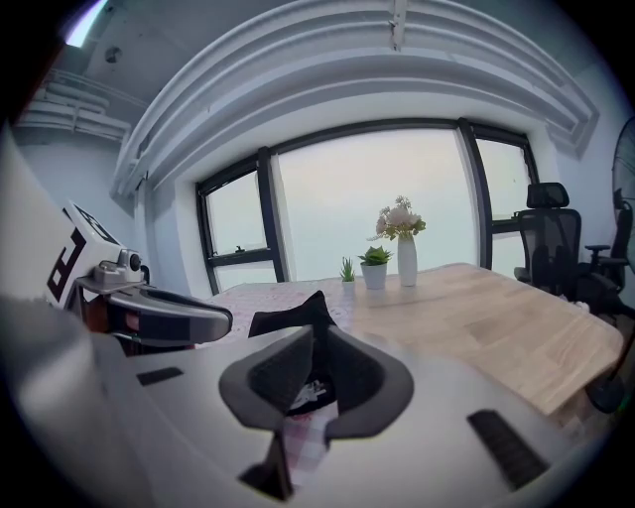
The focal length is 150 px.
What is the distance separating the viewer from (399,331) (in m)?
0.30

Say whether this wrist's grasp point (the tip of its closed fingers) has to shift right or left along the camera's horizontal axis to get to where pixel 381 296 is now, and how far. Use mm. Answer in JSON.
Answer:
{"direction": "right", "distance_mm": 221}

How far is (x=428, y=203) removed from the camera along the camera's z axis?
957 millimetres

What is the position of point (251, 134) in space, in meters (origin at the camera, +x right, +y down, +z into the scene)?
(-0.508, -0.879, 0.872)

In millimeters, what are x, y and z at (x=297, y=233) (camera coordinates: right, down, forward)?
(-196, -169, 1239)

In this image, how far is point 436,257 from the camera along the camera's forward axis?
99.4 centimetres

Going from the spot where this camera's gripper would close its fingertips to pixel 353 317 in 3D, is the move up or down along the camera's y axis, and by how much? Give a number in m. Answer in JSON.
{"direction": "down", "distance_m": 0.127}

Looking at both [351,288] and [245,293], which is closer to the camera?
[351,288]

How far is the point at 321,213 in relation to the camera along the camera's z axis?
45.60 inches

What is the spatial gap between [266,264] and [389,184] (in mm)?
1210

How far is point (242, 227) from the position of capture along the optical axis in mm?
1338

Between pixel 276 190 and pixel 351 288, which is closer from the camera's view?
pixel 351 288

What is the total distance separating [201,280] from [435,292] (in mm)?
1900

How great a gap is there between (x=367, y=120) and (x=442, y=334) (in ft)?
4.47

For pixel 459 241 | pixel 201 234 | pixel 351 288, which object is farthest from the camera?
pixel 201 234

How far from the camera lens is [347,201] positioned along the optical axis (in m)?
1.10

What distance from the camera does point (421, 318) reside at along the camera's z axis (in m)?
0.32

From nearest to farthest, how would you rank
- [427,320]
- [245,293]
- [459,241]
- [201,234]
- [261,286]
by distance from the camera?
[427,320]
[245,293]
[261,286]
[459,241]
[201,234]

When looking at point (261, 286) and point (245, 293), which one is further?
point (261, 286)

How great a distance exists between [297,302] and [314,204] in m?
0.84

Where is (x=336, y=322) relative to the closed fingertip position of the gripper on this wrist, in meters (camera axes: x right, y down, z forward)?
(0.051, 0.135, 0.279)

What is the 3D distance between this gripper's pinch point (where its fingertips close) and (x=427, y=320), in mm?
353

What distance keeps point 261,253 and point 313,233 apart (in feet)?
1.63

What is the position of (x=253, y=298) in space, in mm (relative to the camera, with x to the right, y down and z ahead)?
(-316, 209, 658)

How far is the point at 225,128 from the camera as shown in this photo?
85.9 centimetres

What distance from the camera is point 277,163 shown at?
1148mm

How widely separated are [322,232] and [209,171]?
1.32 meters
